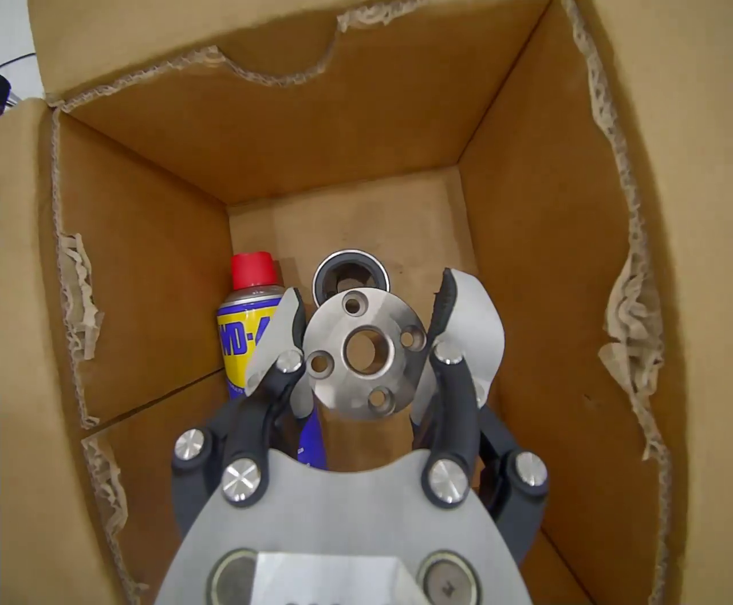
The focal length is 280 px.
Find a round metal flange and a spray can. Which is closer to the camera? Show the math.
Round metal flange: pixel (378, 387), depth ≈ 11.3 cm
Spray can: pixel (245, 314), depth ≈ 19.4 cm
Comparison: 11.3 < 19.4
Closer to the camera: round metal flange
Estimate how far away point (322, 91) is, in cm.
13.6
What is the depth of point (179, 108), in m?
0.128
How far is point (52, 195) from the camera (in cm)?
11.3
